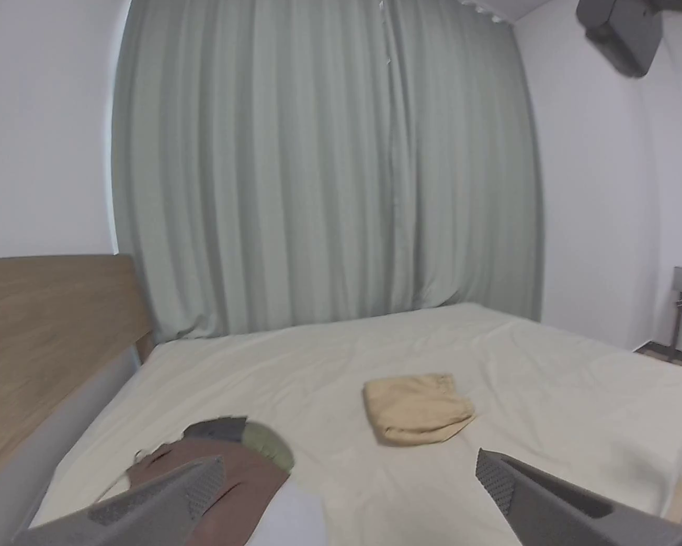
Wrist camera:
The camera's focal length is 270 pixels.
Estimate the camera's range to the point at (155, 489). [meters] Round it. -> ~0.05 m.
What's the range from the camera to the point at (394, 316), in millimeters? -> ~1558 mm.
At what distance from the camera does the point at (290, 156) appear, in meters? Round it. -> ~1.39 m.
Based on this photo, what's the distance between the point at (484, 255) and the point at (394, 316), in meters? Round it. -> ~0.84 m.
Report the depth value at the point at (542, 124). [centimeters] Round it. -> ~182 cm.
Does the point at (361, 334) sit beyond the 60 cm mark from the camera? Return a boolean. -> True
